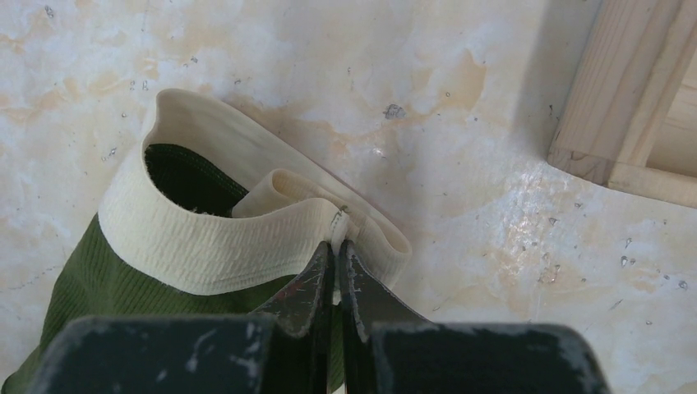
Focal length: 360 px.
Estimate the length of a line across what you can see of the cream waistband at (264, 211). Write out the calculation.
Physical span ≈ 6.3 cm
Edge pixels: (221, 293), (297, 151)
Span in the image = √((297 − 221)² + (293 − 151)²) = 161 px
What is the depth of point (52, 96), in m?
0.173
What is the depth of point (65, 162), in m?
0.180
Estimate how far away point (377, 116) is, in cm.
14.0
